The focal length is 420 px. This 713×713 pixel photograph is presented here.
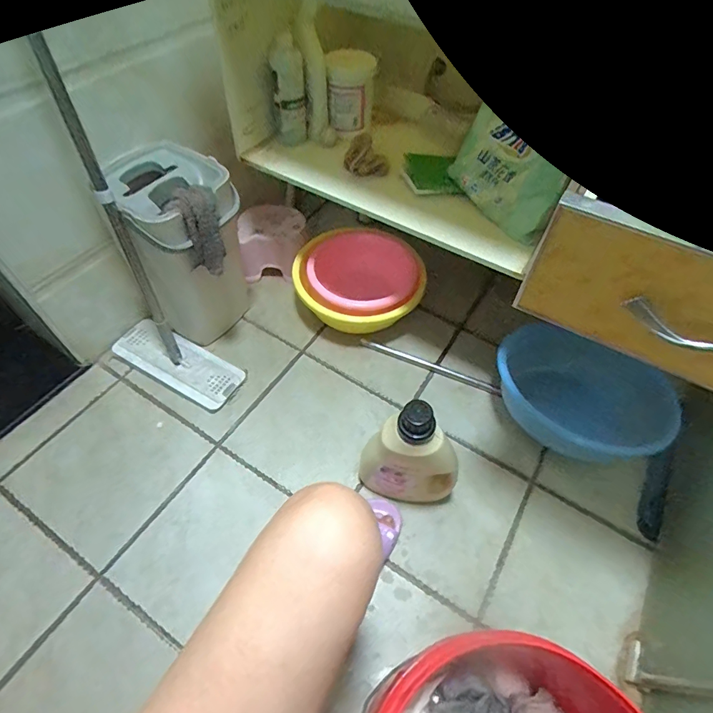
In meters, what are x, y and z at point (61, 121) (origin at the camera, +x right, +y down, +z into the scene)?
(-0.459, -0.366, 0.655)

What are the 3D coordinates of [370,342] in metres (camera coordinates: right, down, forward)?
(0.037, -0.037, 1.105)

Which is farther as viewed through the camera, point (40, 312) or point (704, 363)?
point (40, 312)

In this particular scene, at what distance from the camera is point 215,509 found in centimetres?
82.9

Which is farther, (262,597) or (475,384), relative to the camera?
(475,384)

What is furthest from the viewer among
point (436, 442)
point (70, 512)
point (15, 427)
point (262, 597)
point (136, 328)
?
point (136, 328)

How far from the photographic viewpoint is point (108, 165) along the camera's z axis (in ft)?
2.56

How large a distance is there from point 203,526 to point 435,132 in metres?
0.97

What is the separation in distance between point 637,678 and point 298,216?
1.19 m

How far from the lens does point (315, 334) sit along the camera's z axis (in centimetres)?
109.8

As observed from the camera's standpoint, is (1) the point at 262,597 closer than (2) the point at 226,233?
Yes

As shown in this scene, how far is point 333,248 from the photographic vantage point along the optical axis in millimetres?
1102

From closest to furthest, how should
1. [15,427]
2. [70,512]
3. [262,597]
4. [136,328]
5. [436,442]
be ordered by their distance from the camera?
[262,597] < [436,442] < [70,512] < [15,427] < [136,328]

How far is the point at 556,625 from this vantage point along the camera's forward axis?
74.2cm

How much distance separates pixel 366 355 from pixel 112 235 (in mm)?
626

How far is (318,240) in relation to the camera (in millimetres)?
1112

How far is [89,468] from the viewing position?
876 mm

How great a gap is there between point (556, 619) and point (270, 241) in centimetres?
105.5

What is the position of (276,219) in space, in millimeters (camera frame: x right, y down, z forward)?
(-213, -366, 1124)

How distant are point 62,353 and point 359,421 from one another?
2.724 ft

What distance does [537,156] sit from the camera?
68.5 centimetres

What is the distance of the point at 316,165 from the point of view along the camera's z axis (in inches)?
38.29

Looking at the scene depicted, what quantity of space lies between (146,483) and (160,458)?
0.06m
